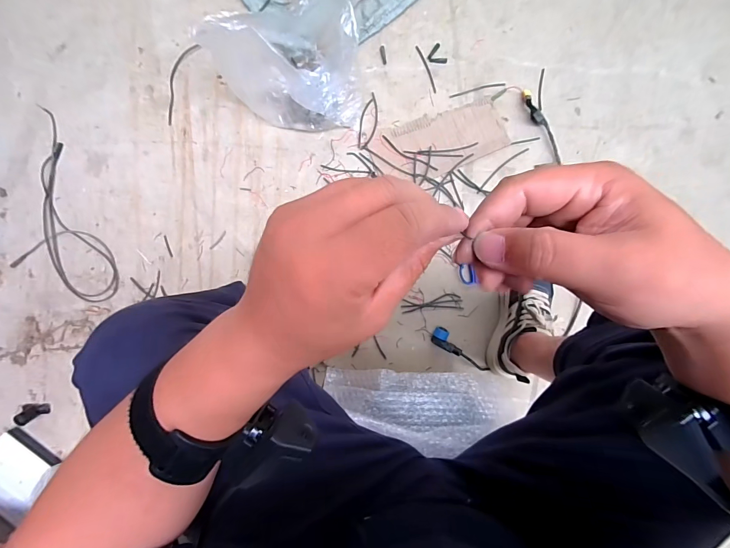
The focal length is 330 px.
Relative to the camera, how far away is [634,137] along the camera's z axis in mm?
755

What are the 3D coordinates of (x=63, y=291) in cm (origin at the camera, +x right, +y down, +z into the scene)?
(-68.8, 4.1, 75.9)

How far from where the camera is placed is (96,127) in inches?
29.88

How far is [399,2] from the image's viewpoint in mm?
750

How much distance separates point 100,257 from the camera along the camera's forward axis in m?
0.76

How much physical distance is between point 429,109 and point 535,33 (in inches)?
11.72

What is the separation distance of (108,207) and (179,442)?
0.79 metres

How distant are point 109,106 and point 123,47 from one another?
0.457 ft

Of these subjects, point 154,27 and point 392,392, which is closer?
point 392,392

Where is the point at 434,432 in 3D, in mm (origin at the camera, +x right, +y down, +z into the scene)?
(107, 245, 509)

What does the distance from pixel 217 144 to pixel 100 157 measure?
27.0 centimetres

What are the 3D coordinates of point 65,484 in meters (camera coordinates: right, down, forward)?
(-0.182, 0.128, 0.202)

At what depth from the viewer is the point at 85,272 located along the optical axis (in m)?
0.76

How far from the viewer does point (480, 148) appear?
741 millimetres

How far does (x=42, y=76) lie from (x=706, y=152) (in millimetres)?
1512

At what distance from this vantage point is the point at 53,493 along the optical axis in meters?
0.20

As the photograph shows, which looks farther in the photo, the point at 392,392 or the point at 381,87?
the point at 381,87

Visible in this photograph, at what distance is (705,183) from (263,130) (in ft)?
3.34

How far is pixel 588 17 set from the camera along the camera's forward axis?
30.09 inches

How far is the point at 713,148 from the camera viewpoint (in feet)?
2.45
